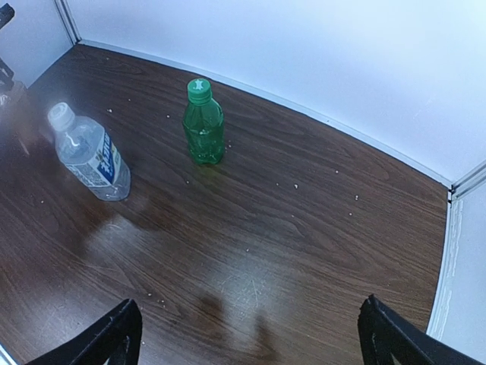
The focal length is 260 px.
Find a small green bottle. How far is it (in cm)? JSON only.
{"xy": [203, 122], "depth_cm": 34.2}
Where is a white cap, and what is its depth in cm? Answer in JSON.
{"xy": [61, 115], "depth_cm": 23.2}
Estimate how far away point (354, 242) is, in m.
0.391
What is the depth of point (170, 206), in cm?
40.2
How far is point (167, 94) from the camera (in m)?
0.513
